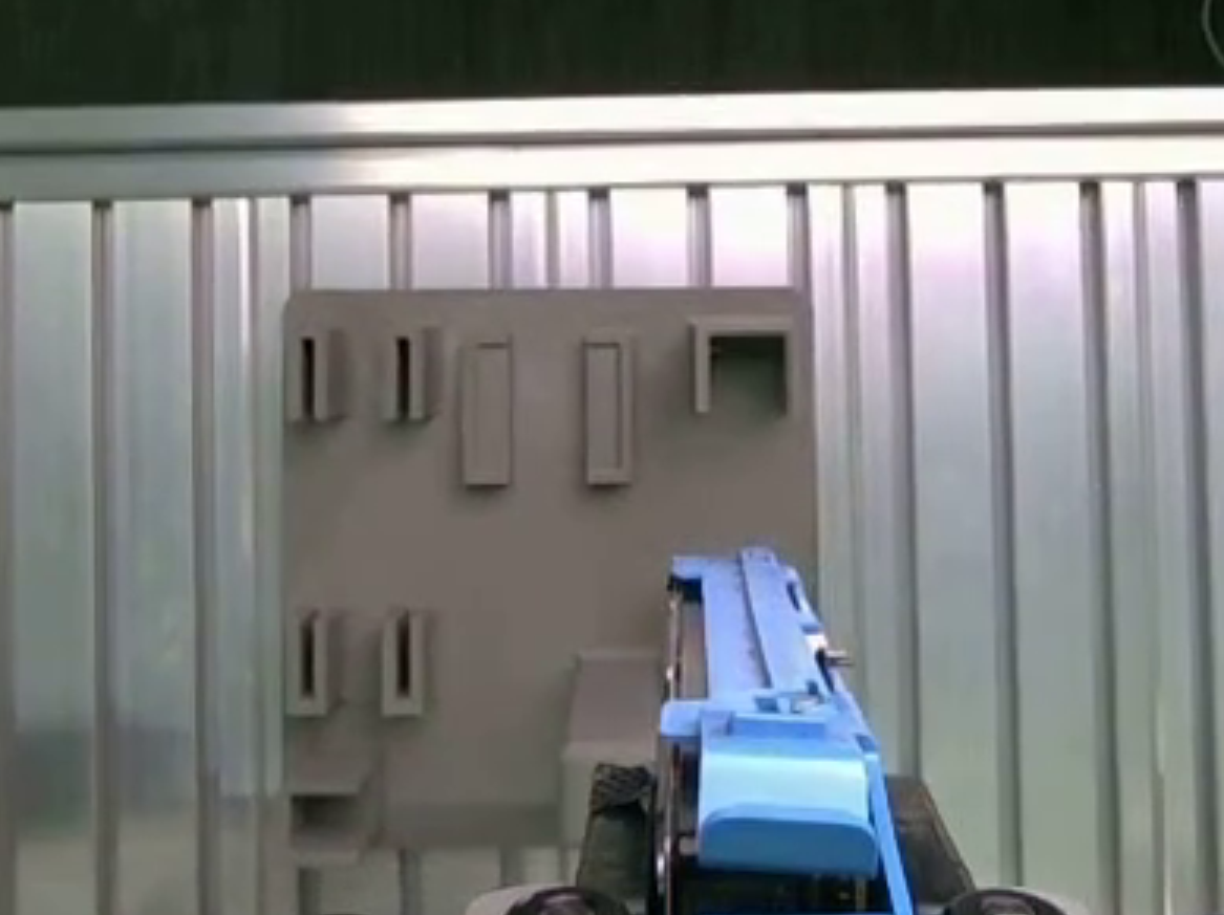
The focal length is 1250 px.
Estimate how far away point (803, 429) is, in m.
0.493
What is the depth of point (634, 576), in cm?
48.5
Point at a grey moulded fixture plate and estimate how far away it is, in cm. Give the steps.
Pixel: (501, 476)
Endpoints: (550, 290), (550, 841)
Apparent span = 841 - 290 = 551 px
Real span ≈ 21.5 cm
Depth = focal length × real span / apparent span = 1250 × 21.5 / 551 = 48.8 cm
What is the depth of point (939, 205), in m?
0.504
